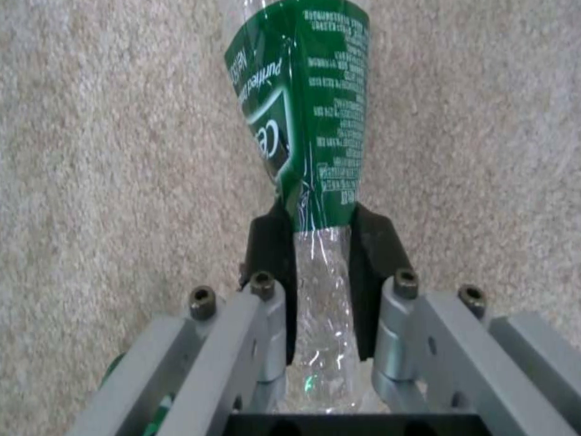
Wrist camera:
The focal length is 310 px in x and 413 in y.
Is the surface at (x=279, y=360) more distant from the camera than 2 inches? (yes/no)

yes

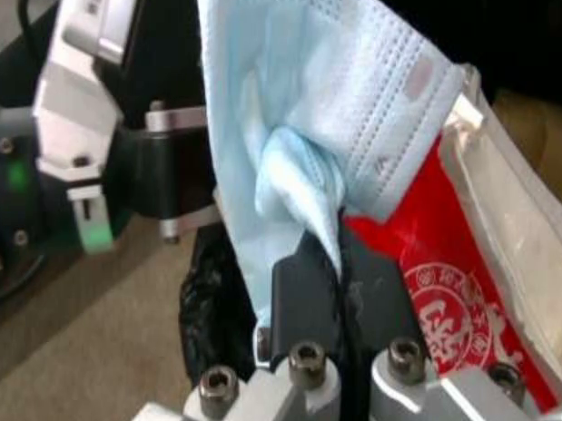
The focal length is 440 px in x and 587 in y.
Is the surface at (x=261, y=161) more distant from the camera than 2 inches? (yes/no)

yes

